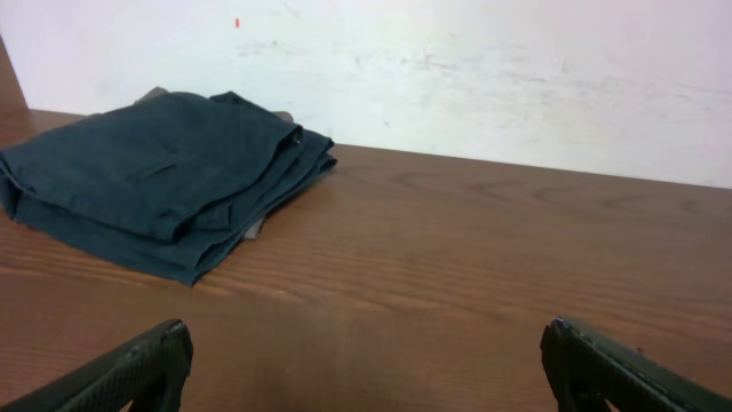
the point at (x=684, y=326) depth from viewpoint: 0.341 metres
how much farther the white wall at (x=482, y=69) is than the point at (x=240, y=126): 0.082 metres
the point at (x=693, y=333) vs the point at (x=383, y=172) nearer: the point at (x=693, y=333)
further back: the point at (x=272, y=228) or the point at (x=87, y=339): the point at (x=272, y=228)
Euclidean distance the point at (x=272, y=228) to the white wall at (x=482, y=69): 0.376 metres
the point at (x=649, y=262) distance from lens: 0.422 metres
